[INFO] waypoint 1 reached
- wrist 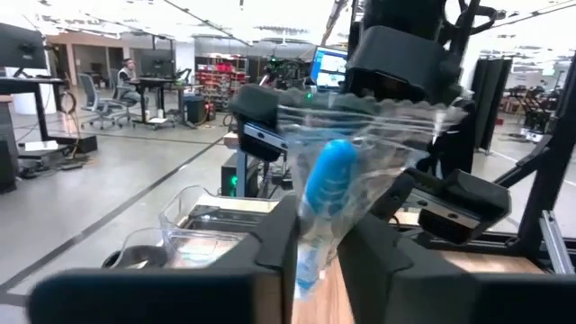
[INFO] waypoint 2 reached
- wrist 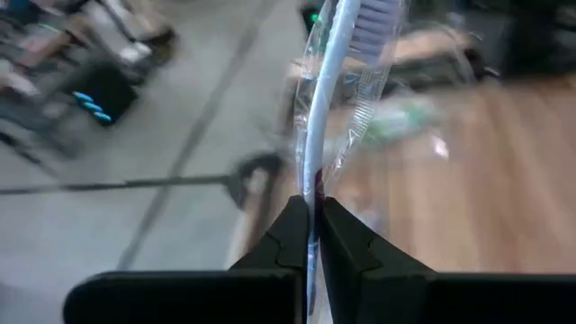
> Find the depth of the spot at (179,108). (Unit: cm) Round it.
275 centimeters
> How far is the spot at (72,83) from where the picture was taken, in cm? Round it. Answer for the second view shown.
270 centimeters
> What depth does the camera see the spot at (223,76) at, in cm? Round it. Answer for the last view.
287 centimeters
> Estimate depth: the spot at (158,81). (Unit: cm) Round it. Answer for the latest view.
340 centimeters
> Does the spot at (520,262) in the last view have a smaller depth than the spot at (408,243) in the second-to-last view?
no
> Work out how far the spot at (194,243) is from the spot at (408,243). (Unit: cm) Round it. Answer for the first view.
47 centimeters
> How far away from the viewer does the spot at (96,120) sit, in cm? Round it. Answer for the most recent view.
298 centimeters
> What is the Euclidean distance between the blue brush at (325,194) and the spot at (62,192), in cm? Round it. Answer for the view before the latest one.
347 centimeters
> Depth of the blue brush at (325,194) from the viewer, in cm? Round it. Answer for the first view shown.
8 centimeters
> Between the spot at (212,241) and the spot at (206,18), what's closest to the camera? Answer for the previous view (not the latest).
the spot at (212,241)
